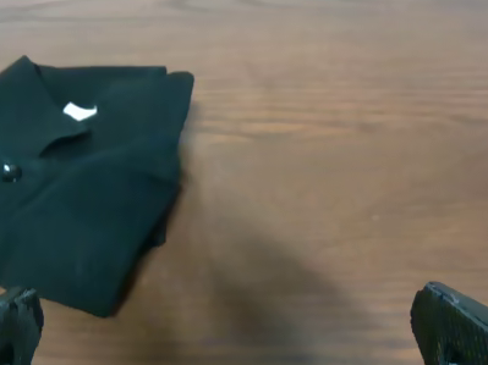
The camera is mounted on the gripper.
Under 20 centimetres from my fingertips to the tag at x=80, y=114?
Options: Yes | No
No

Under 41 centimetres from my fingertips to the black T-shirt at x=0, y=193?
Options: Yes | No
Yes

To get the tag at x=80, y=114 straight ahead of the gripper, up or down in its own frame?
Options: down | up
down

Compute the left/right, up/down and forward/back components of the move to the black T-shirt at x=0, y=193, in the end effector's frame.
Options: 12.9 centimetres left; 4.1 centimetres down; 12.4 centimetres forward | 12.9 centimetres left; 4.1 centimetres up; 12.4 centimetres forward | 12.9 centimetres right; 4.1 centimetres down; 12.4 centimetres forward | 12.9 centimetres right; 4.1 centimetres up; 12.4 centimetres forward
12.9 centimetres left; 4.1 centimetres down; 12.4 centimetres forward

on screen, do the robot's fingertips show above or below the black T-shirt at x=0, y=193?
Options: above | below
below

